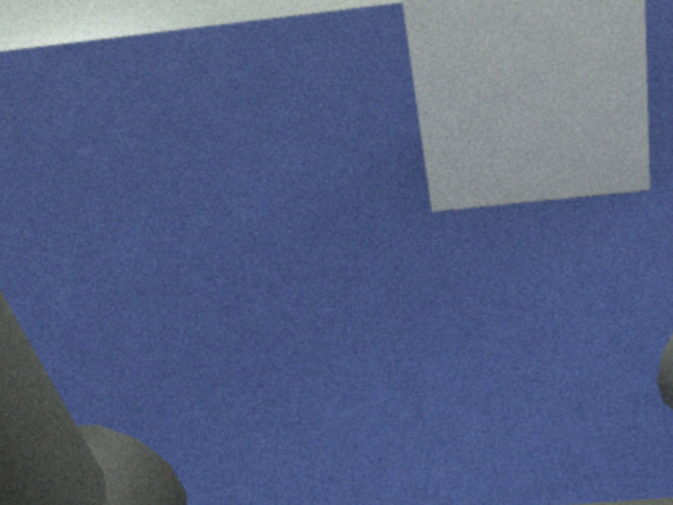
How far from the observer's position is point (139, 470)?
1.908ft

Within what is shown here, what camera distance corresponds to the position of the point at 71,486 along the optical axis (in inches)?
20.97

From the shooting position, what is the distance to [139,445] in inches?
23.34

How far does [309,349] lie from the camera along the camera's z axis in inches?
102.51
